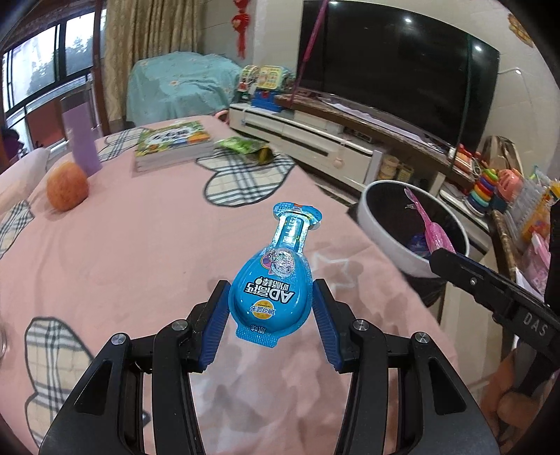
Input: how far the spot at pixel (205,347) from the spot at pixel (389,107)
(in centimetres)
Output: 132.1
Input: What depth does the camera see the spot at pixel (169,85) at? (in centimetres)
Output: 127.3
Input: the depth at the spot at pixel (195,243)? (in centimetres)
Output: 24.1
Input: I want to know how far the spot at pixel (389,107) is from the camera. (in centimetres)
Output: 92.7
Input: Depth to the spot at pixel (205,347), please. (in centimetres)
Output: 7.2
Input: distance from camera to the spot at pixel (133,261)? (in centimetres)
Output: 21.2
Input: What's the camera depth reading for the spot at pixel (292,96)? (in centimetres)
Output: 112.1
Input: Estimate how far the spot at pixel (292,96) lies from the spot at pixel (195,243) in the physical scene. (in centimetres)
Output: 122.3
